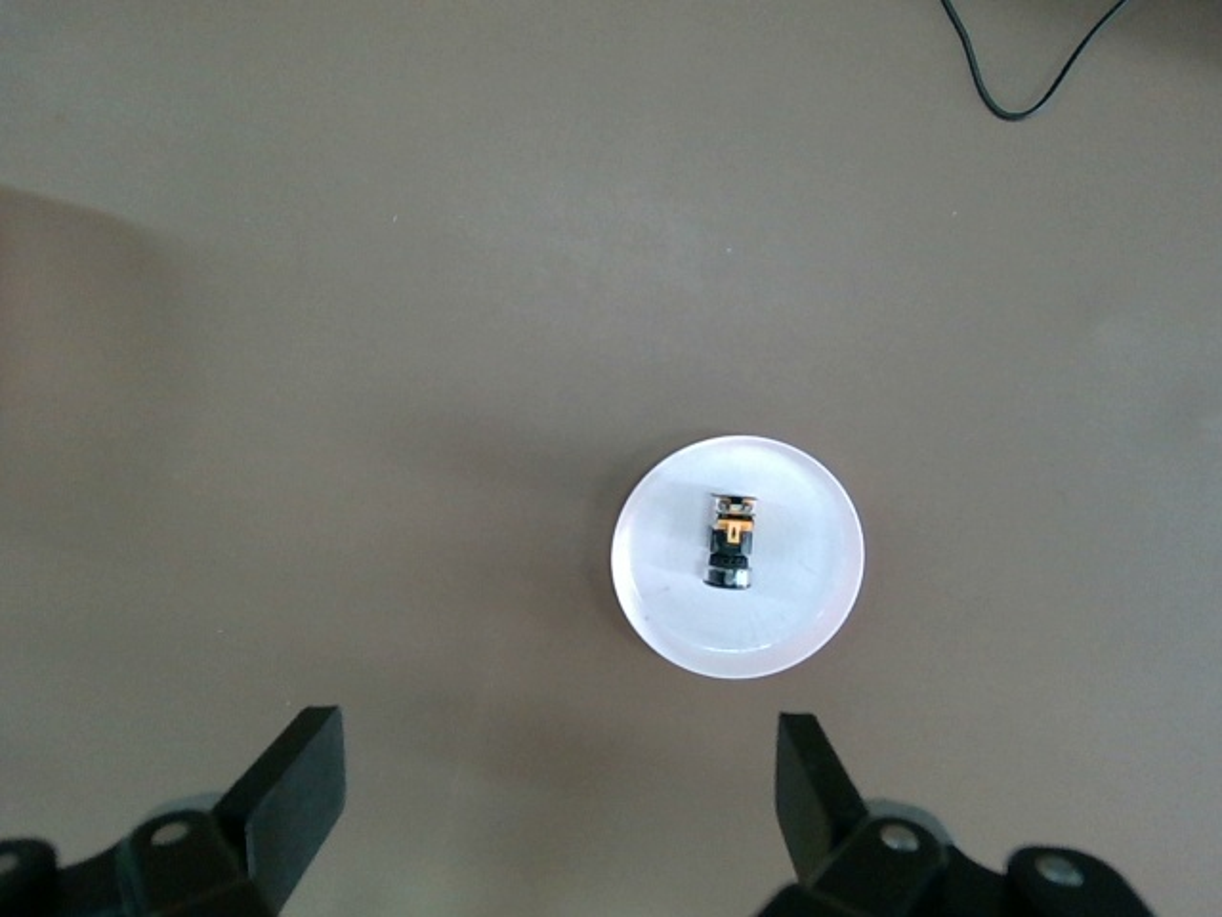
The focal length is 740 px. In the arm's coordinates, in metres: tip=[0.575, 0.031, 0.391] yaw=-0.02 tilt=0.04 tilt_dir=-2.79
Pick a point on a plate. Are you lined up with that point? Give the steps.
Plate: at (753, 631)
Where the gripper would land: (616, 472)
Gap right in the image ≈ 0.103 m
Gap up in the image ≈ -0.123 m
Image right, in the arm's axes = (cos(yaw), sin(yaw)) = (cos(-0.02), sin(-0.02)) = (1.000, -0.020)
Image up, in the arm's axes = (-sin(yaw), cos(yaw)) = (0.020, 1.000)
Move = gap right * image right + gap up * image up = 0.103 * (1.000, -0.020) + (-0.123) * (0.020, 1.000) = (0.101, -0.125) m
New position = tip + move = (0.575, 0.031) + (0.101, -0.125) = (0.676, -0.094) m
Length of the move = sqrt(0.101^2 + (-0.125)^2) = 0.161 m
Lined up (within 0.02 m)? 0.161 >= 0.02, so no
